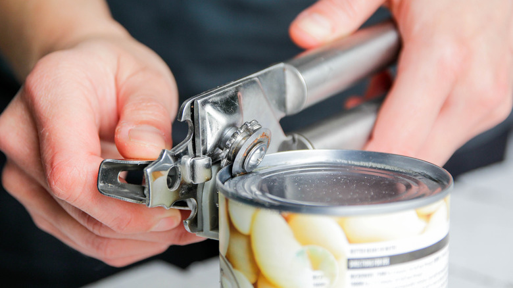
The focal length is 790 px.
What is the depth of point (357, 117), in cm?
34.7
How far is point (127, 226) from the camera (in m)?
0.30
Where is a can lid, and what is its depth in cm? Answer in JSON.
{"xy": [337, 181], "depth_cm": 25.1}
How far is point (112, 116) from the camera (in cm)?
34.0
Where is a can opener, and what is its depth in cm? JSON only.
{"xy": [255, 124], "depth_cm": 26.5}
